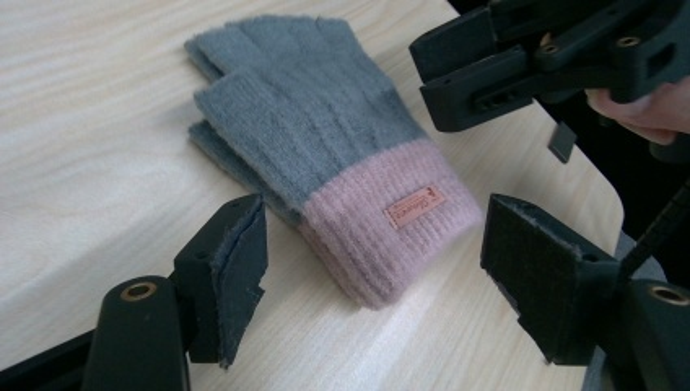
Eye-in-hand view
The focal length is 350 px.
* **nearer of the surface at (594, 57) and the surface at (225, 152):** surface at (594, 57)
* **farthest of the surface at (246, 59) and the surface at (196, 300):** surface at (246, 59)
* **depth to the surface at (472, 251) (centimeters):** 21.0
* **the surface at (72, 153) depth estimate (centimeters):** 13.7
* **distance between the surface at (196, 300) and the surface at (246, 59) (centimeters):** 14.3
* **depth reading for the surface at (62, 375) (centimeters):** 6.0
